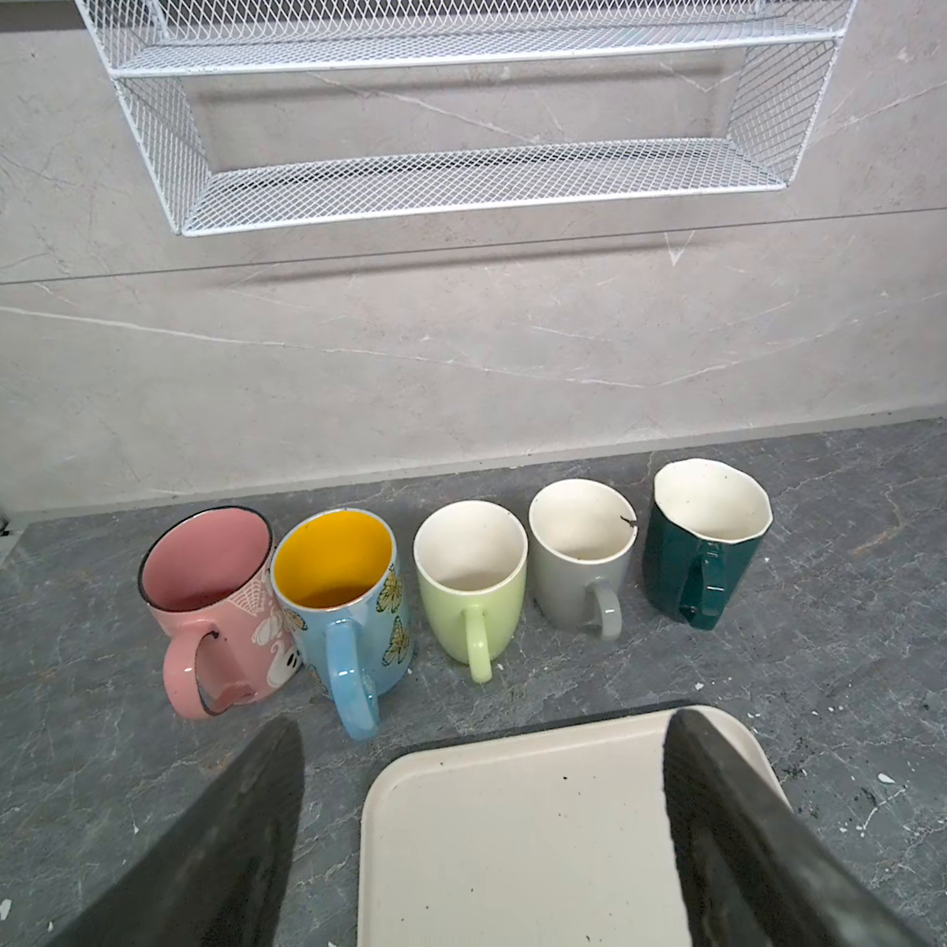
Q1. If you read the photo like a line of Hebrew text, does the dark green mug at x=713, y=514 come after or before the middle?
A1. Before.

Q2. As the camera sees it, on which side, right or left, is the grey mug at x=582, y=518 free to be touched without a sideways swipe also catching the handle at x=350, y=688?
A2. Right.

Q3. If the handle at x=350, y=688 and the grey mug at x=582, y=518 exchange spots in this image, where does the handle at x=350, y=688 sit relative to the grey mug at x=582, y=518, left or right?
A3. Right.

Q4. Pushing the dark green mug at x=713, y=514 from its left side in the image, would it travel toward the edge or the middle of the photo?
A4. The edge.

